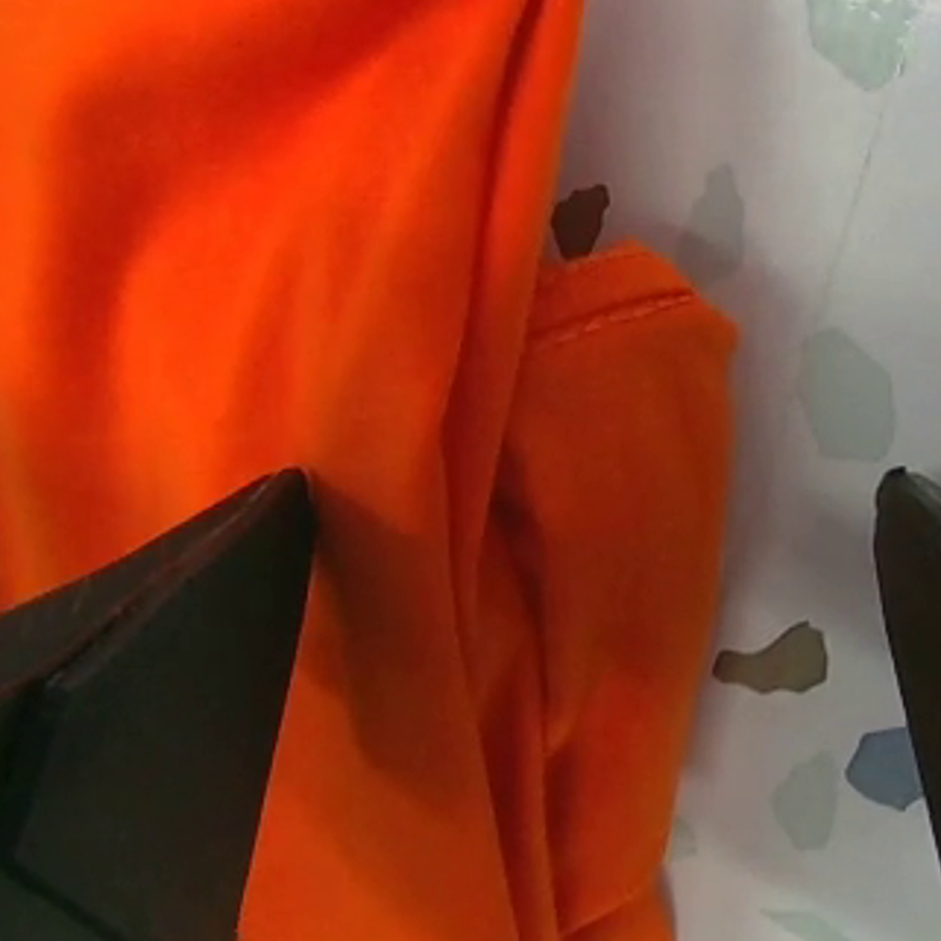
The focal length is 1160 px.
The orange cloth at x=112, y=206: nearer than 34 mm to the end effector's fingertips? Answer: nope
